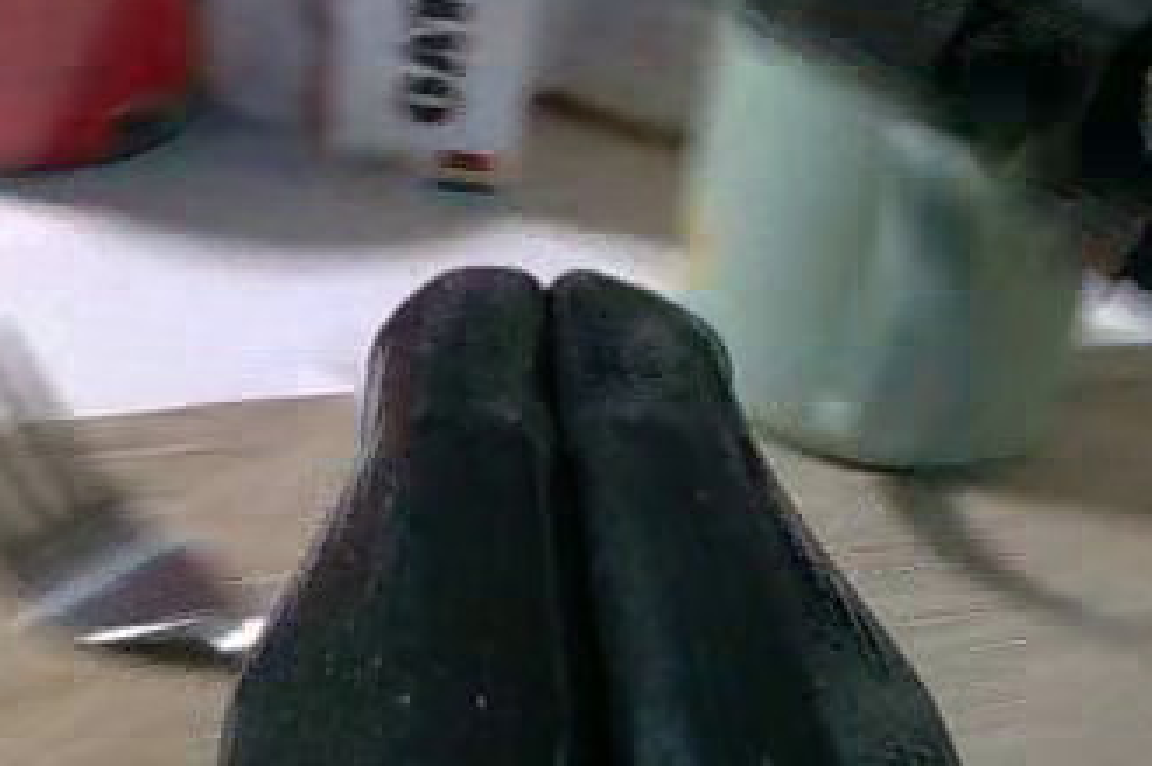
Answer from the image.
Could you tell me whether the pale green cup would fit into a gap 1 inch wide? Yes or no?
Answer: no
